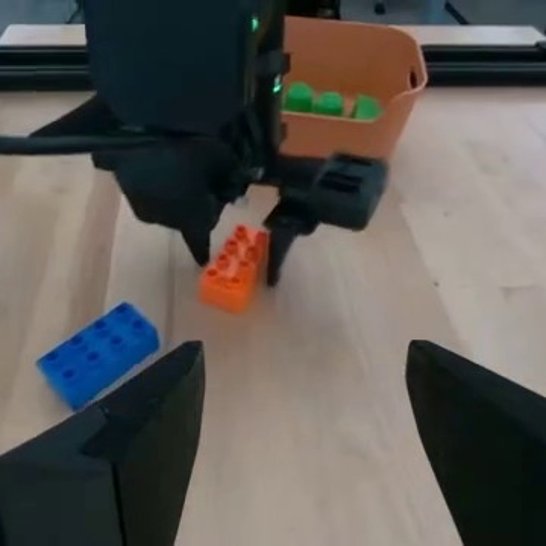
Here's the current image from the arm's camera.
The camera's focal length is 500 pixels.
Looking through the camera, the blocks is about 33 cm away.
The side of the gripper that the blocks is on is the left.
